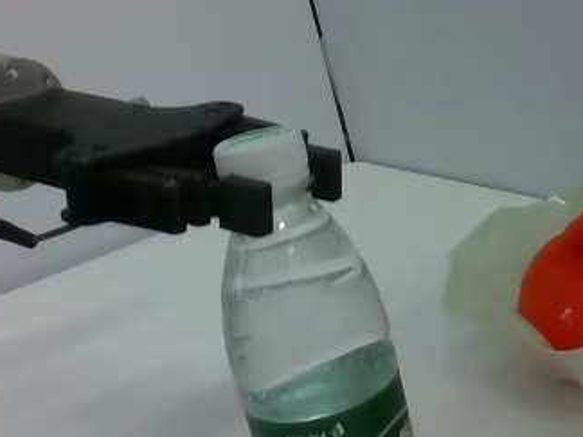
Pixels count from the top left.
Pixel <578, 385> has a depth from the camera of 529 mm.
Measured from the camera, pixel <567, 90> is 725 mm away.
The distance between the lens and pixel <551, 56> is 727 mm.
From the lens, pixel <186, 124> is about 387 mm away.
